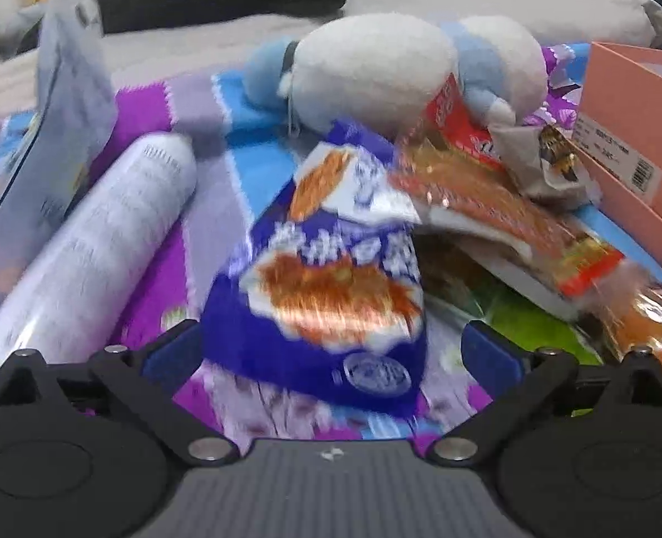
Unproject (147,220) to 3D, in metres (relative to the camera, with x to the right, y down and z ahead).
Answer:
(-0.108, -0.026, 0.227)

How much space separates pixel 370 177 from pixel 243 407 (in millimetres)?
144

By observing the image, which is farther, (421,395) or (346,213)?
(346,213)

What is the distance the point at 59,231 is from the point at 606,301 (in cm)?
29.6

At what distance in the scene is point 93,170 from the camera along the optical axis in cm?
23.3

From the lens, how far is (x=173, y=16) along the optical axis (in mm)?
453

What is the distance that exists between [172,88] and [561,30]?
0.563 metres

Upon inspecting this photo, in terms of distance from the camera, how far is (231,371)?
0.621ft

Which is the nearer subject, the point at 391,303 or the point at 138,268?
the point at 391,303

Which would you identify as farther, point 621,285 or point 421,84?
point 421,84

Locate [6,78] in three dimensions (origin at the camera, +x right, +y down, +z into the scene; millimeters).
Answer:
(-411, -224, 361)

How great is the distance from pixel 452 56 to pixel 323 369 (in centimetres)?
24.5

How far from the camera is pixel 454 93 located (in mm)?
285

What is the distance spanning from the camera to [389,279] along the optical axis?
194mm

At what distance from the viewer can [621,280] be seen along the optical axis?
0.672ft

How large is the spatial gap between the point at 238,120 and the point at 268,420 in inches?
9.60

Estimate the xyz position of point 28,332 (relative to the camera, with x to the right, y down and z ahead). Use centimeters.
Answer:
(-13.4, 3.2, 14.8)

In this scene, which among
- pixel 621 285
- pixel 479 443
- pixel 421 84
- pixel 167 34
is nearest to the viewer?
pixel 479 443

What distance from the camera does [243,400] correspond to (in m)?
0.181

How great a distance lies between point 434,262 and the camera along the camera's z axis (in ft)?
0.736

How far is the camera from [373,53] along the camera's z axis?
0.259m

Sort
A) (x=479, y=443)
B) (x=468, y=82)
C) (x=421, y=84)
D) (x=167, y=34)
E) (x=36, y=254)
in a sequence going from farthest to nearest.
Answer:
(x=167, y=34), (x=468, y=82), (x=421, y=84), (x=36, y=254), (x=479, y=443)

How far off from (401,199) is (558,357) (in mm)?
125
